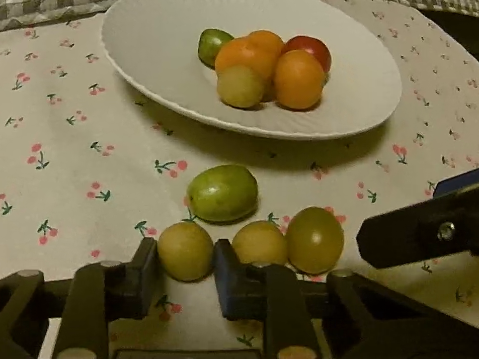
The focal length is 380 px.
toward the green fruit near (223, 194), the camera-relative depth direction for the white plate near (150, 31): closer
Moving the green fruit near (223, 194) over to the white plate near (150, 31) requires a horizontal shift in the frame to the left.
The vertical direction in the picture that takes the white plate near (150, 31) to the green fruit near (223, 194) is down.
